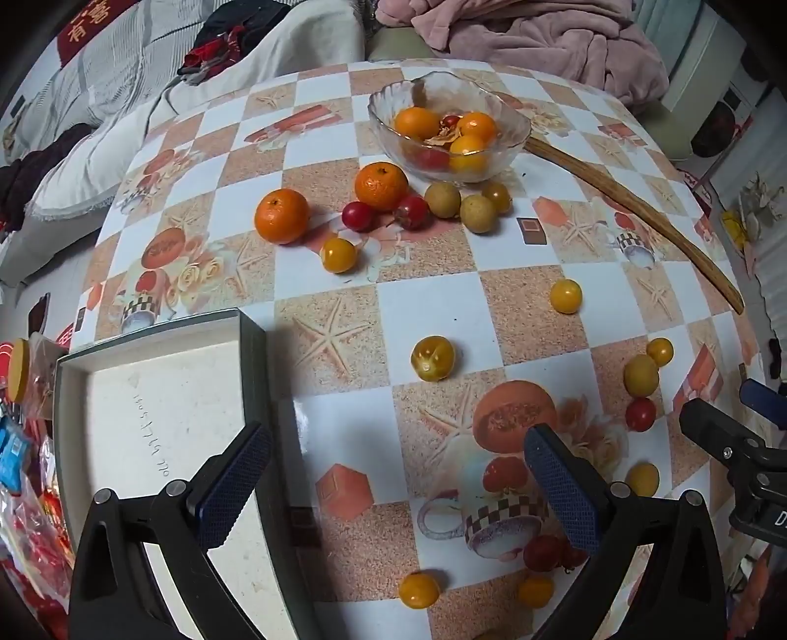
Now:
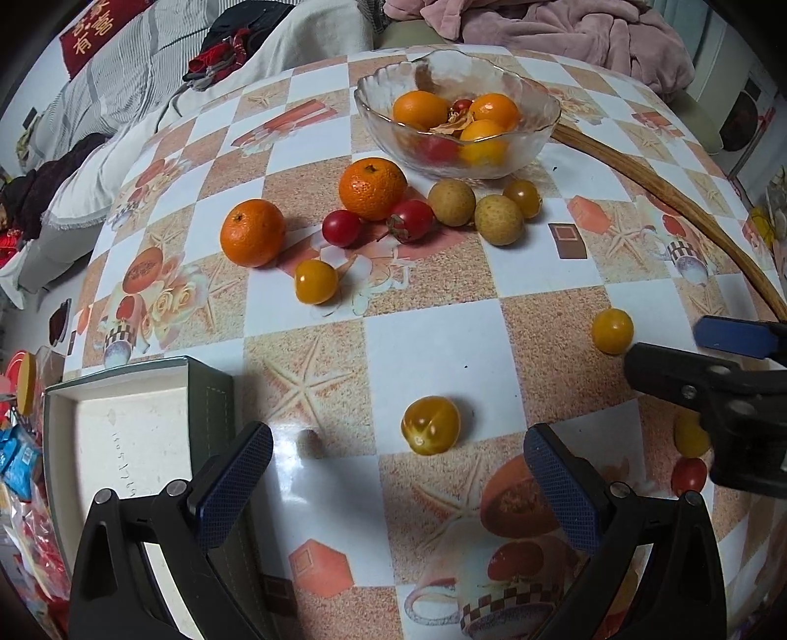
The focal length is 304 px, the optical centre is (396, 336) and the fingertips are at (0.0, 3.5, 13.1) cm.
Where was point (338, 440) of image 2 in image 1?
[359, 376]
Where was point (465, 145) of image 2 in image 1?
[454, 157]
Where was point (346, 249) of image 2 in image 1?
[360, 233]
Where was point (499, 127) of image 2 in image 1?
[480, 141]
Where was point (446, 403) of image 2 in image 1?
[445, 340]
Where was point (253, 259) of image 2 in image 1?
[283, 237]
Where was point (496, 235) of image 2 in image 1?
[475, 225]
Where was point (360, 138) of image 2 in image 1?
[364, 143]
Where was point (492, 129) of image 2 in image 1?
[475, 144]
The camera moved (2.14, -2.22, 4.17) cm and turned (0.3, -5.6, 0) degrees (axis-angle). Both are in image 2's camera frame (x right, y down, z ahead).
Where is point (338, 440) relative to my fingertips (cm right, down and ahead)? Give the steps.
Match in image 1: (359, 376)
Lens distortion: small
With the camera's turn undone = (359, 376) rotated by (-0.3, 5.6, 0) degrees = (389, 377)
Parallax in y = 377 − 440 = -63 px
Pixels from centre = 377 − 336 = 41 px
Depth = (focal length × move down − pixels from centre × move ahead) ÷ parallax = (304 × (-2.22) − 41 × 4.17) ÷ (-63) = (-674.88 − 170.97) ÷ (-63) = -845.85 ÷ (-63) = 13.4 cm
Right of the camera ≈ -2.7 cm
Down from the camera ≈ 4.9 cm
Offset = (right, down, depth) − fingertips = (-2.7, 4.9, 13.4) − (0.0, 3.5, 13.1) = (-2.7, 1.4, 0.3) cm
Would closing now pinch that exact spot? maybe
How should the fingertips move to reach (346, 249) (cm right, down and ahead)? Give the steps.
Match in image 1: (360, 233)
Lens distortion: small
With the camera's turn undone = (360, 233) rotated by (-0.3, 5.6, 0) degrees = (390, 235)
Parallax in x = 390 − 346 = 44 px
Pixels from centre = 390 − 396 = -6 px
Depth = (focal length × move right − pixels from centre × move ahead) ÷ parallax = (304 × 2.14 − (-6) × 4.17) ÷ 44 = (650.56 − (-25.02)) ÷ 44 = 675.58 ÷ 44 = 15.4 cm
Right of the camera ≈ -2.7 cm
Down from the camera ≈ -4.5 cm
Offset = (right, down, depth) − fingertips = (-2.7, -4.5, 15.4) − (0.0, 3.5, 13.1) = (-2.7, -8.0, 2.3) cm
Would closing now pinch that exact spot? no
